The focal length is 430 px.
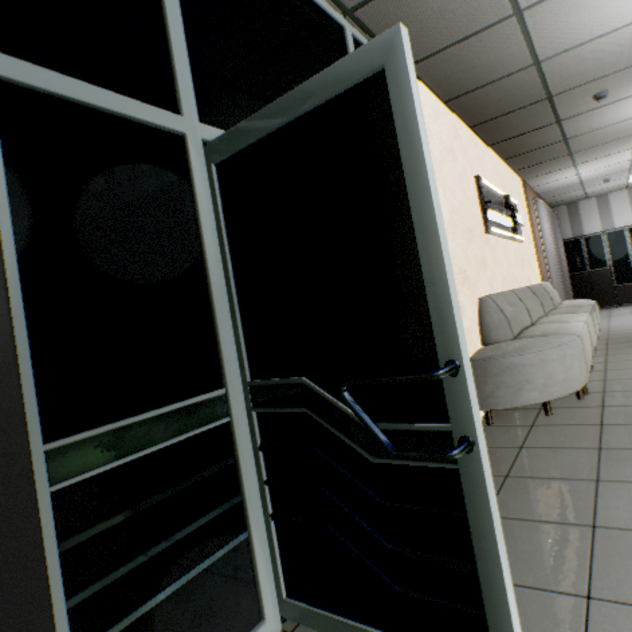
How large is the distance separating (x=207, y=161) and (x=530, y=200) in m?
9.19

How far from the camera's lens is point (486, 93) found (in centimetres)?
444

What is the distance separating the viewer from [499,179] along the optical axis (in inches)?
259

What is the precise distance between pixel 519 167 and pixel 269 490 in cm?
777

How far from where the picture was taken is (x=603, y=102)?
5.11 metres

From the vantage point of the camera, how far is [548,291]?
731 centimetres

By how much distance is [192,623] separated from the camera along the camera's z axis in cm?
151

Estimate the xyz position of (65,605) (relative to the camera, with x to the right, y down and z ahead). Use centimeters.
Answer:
(-63, 74, 121)

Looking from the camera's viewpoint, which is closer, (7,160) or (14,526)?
(14,526)

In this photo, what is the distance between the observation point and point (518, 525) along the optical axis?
82.2 inches

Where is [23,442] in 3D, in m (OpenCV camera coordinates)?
(-0.71, 0.31, 1.15)

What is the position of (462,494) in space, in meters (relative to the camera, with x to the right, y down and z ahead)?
(0.43, 0.52, 1.25)

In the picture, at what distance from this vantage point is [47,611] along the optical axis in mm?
1152

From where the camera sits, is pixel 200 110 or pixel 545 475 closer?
pixel 200 110

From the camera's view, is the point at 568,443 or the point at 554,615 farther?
the point at 568,443

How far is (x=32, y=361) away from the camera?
49.0 inches

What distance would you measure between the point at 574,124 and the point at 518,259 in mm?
2145

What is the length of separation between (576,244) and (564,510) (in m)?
12.0

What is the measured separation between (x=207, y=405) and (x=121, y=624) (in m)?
0.65

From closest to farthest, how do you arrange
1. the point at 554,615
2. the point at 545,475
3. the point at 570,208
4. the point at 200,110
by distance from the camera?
the point at 554,615 → the point at 200,110 → the point at 545,475 → the point at 570,208

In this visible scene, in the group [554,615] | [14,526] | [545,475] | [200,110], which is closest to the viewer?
[14,526]

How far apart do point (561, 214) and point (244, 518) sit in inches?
544

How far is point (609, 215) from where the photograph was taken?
38.3ft
